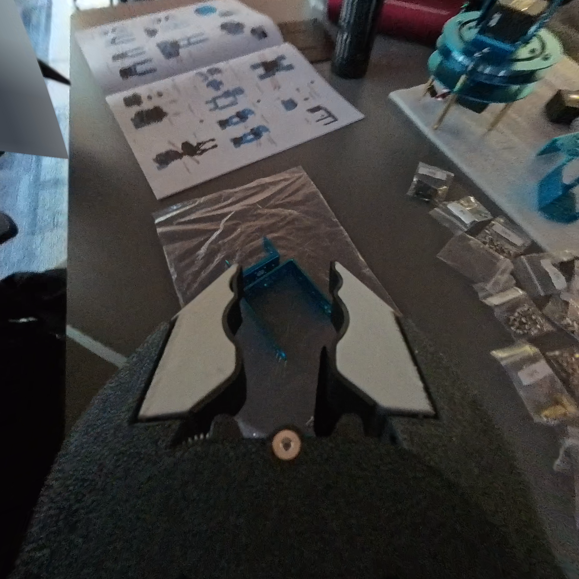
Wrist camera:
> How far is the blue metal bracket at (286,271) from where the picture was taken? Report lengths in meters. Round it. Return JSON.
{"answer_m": 0.22}
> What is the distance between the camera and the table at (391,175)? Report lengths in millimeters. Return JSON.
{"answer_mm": 285}
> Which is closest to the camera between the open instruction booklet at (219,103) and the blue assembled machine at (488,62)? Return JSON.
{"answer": "blue assembled machine"}
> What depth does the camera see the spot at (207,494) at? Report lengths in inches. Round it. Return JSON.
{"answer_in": 2}
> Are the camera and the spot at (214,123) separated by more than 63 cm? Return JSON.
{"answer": false}
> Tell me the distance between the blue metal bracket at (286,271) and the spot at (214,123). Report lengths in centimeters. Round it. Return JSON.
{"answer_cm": 24}
